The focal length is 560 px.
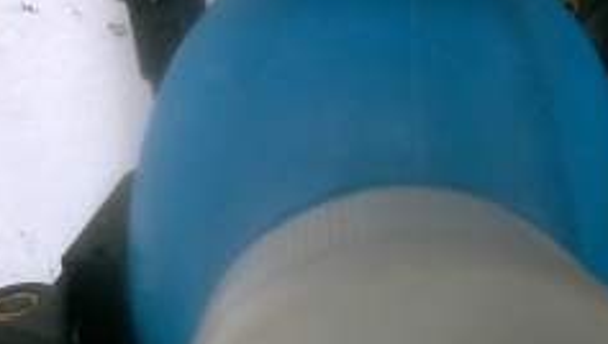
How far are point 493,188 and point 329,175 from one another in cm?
2.2

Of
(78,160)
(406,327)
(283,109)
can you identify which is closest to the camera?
(406,327)

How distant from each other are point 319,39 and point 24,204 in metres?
0.25

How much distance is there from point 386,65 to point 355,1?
0.038 ft

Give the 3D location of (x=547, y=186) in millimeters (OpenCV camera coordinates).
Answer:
(34, 2, 79)

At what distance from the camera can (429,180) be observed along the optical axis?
76mm

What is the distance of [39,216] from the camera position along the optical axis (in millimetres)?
285

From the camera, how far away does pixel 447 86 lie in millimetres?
78

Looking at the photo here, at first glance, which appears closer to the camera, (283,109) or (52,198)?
(283,109)

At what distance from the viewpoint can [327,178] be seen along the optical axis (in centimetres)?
7.7

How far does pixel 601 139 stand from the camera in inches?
3.34

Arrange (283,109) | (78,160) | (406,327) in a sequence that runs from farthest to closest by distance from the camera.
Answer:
1. (78,160)
2. (283,109)
3. (406,327)

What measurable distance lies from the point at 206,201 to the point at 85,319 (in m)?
0.03

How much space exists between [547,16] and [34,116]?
24.8 centimetres

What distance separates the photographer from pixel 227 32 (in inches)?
3.38

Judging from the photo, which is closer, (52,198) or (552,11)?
(552,11)

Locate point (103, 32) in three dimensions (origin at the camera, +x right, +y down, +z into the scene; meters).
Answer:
(-0.093, -0.065, 0.253)

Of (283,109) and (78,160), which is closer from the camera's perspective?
(283,109)

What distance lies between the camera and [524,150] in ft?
0.26

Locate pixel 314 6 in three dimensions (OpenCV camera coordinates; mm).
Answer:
(1, -25, 83)

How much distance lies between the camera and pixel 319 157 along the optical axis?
78 mm

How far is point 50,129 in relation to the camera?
269 millimetres
